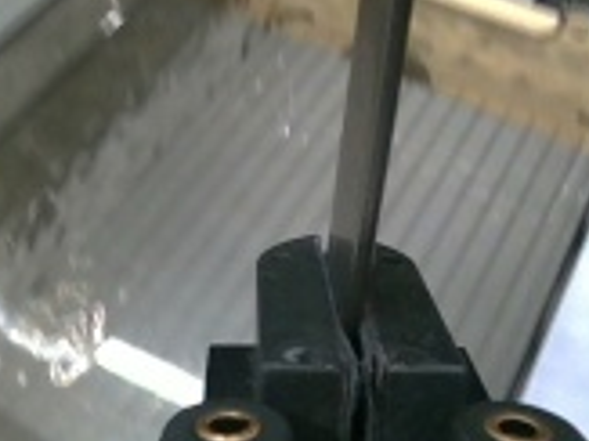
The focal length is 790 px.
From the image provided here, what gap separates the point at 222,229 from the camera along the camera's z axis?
28.9cm

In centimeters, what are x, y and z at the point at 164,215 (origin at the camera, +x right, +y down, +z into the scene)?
(-4.9, -0.2, 29.2)

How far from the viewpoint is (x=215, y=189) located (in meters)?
0.299

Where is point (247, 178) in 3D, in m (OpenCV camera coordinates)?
(-0.019, -0.016, 0.303)

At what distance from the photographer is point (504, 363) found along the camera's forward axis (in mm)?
262

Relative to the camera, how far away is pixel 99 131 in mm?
262

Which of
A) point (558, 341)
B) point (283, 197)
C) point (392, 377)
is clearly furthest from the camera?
point (283, 197)

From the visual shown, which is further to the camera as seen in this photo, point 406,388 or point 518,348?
point 518,348

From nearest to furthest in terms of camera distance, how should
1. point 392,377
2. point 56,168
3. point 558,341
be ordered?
point 392,377 < point 56,168 < point 558,341

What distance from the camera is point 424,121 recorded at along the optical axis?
1.059 feet

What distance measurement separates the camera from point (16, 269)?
251 millimetres

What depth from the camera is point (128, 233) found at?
287 mm

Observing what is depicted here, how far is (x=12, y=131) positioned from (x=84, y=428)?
9.6 centimetres

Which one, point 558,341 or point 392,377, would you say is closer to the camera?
point 392,377

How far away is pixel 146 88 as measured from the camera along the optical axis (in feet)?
0.914

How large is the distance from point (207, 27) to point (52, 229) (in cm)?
10.0

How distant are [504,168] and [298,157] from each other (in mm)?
80

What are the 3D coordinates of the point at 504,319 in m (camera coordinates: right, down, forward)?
(0.071, 0.034, 0.272)

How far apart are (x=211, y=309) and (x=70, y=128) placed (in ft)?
0.252

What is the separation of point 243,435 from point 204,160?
246mm

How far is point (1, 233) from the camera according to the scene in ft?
0.774
